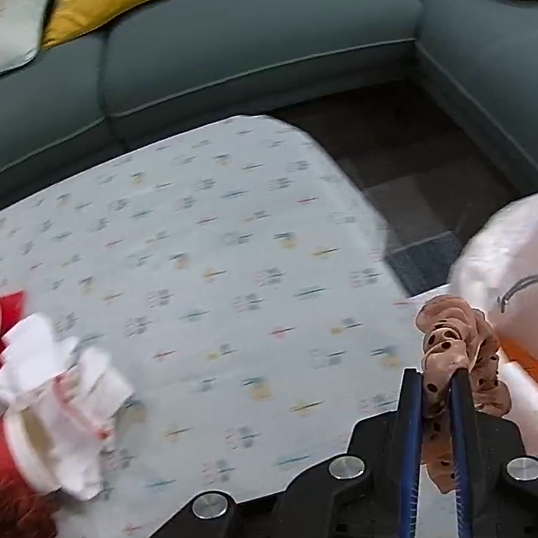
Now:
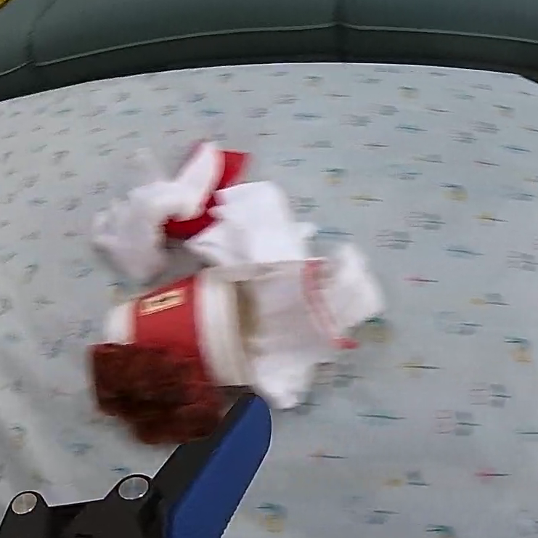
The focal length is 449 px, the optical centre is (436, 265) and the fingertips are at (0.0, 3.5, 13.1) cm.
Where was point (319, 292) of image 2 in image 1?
[69, 399]
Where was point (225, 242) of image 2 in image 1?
[5, 382]
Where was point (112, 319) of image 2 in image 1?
out of view
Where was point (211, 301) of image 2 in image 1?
[13, 431]
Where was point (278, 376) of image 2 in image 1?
[75, 475]
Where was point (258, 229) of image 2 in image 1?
[24, 361]
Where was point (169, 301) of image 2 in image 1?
out of view
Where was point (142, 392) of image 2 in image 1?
out of view
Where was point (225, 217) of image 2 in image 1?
[6, 359]
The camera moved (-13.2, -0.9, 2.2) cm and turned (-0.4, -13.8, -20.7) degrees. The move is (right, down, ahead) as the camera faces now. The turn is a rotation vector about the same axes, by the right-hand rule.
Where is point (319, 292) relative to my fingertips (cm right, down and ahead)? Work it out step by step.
In image 1: (69, 399)
Lens distortion: too large to triangulate
Estimated depth ≈ 23.9 cm
Right of the camera = (x - centre x) · depth / focal length = (319 - 436) · 23.9 / 449 = -6.2 cm
Down from the camera = (y - centre y) · depth / focal length = (292 - 265) · 23.9 / 449 = 1.4 cm
Offset = (right, down, depth) - fingertips = (-6.2, 1.4, 23.9) - (0.0, 3.5, 13.1) = (-6.2, -2.1, 10.8) cm
If I closed now, would that point be between the fingertips? no
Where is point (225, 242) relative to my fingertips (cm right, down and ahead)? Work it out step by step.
In image 1: (5, 382)
Lens distortion: too large to triangulate
Estimated depth ≈ 23.9 cm
Right of the camera ≈ -12.2 cm
Down from the camera ≈ -1.3 cm
Offset = (right, down, depth) - fingertips = (-12.2, -1.3, 23.9) - (0.0, 3.5, 13.1) = (-12.2, -4.8, 10.8) cm
If I closed now, would that point be between the fingertips? no
